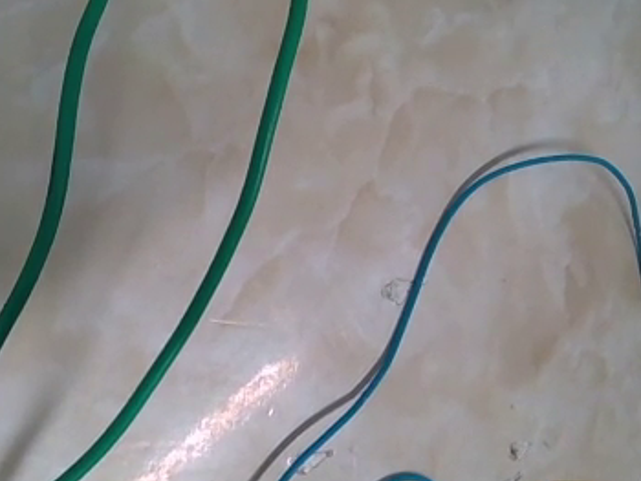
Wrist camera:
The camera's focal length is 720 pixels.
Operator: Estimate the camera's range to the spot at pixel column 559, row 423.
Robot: 0.243 m
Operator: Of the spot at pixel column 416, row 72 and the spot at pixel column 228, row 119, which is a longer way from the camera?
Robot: the spot at pixel column 416, row 72
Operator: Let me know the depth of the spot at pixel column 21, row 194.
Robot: 0.137 m
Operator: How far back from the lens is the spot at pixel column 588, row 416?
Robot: 0.253 m
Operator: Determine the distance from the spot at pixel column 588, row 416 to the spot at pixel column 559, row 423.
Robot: 0.016 m
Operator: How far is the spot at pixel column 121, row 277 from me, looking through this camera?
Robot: 0.150 m
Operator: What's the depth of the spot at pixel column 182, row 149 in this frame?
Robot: 0.159 m
